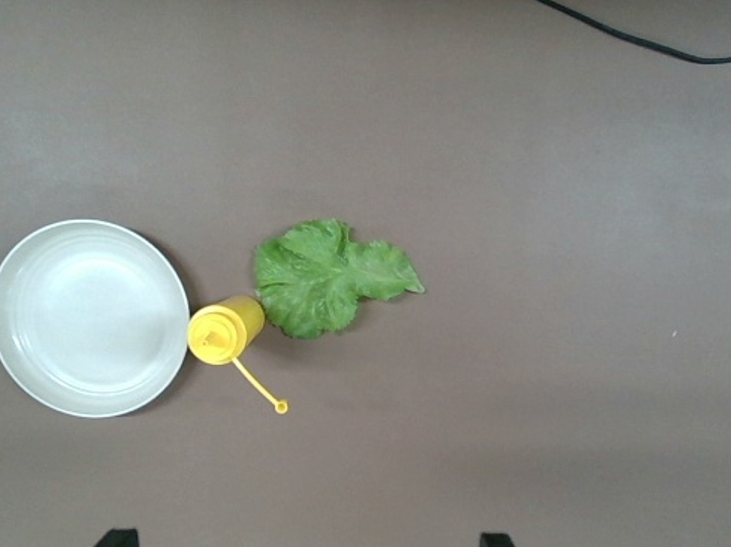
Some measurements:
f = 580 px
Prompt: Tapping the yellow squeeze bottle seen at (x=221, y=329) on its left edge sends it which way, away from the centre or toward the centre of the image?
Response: Toward the centre

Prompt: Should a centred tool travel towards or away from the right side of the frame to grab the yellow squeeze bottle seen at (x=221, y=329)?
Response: Away from

